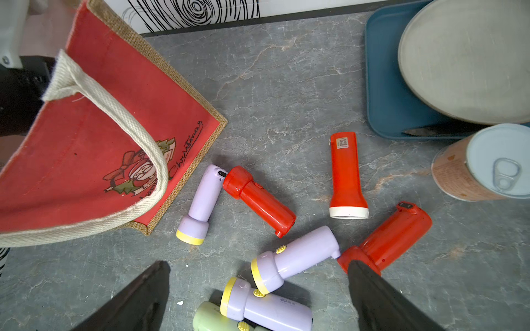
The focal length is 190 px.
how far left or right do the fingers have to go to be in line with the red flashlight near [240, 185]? 3.2 cm left.
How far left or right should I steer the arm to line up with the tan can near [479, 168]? 23.6 cm right.
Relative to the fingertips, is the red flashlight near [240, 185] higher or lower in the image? Higher.
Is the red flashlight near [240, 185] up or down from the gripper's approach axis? Down.
